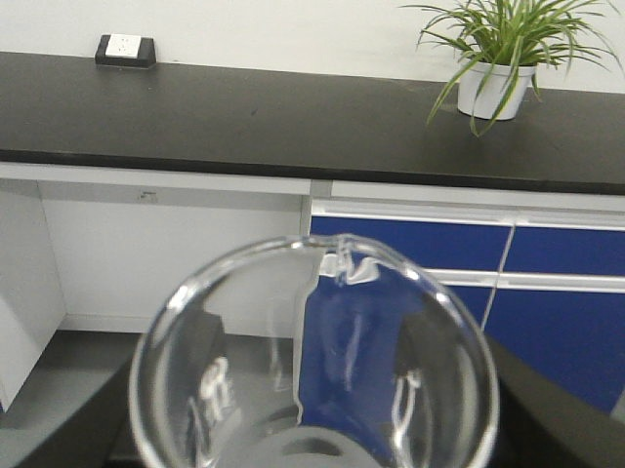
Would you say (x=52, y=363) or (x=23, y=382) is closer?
(x=23, y=382)

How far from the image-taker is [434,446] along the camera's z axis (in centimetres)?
8.9

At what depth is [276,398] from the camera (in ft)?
0.362

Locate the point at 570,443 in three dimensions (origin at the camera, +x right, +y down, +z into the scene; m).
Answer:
(0.036, 0.032, 0.068)

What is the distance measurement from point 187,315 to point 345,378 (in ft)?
0.123

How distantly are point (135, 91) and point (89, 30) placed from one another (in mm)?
417

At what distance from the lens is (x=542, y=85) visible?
1.503 m

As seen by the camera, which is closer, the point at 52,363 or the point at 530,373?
the point at 530,373

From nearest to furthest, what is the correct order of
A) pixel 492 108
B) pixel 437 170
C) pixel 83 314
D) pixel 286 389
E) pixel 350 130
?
pixel 286 389 → pixel 437 170 → pixel 350 130 → pixel 492 108 → pixel 83 314

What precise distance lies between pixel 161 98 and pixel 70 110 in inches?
7.78

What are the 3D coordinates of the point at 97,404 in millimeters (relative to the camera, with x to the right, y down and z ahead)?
(-36, 32, 82)

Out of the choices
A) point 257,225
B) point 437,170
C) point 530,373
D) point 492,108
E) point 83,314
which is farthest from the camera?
point 83,314

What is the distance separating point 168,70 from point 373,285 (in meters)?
1.405

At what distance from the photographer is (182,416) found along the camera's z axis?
0.089 metres

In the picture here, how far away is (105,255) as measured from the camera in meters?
1.359

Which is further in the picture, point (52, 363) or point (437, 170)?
point (52, 363)

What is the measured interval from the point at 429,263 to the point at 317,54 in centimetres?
79.2

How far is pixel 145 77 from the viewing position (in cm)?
129.1

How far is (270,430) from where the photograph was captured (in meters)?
0.105

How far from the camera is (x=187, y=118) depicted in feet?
3.333

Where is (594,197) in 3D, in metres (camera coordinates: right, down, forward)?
(0.516, -0.036, 0.890)

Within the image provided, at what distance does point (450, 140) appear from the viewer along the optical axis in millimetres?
1016

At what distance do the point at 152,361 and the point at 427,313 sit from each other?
5.4 cm
